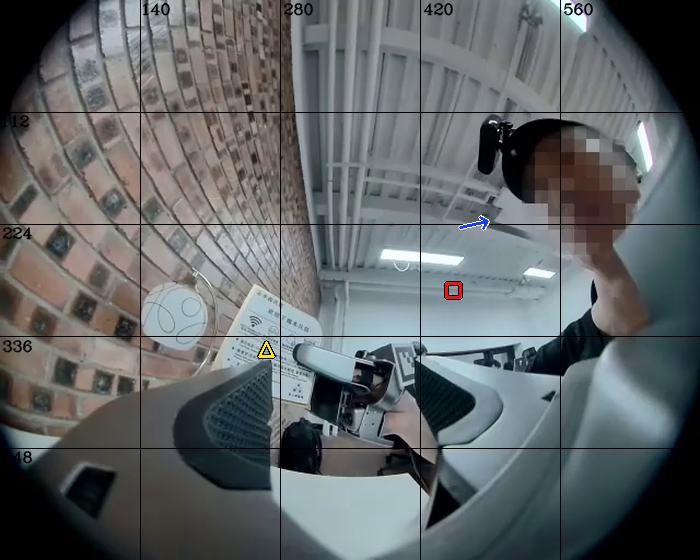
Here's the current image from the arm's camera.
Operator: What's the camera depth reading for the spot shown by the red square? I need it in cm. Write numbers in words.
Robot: three hundred twelve centimetres
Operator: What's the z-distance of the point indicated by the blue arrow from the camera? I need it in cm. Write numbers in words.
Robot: two hundred one centimetres
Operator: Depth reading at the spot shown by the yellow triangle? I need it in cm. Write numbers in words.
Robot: seventeen centimetres
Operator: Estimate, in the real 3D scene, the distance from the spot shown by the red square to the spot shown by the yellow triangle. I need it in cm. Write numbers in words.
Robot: three hundred eighty centimetres
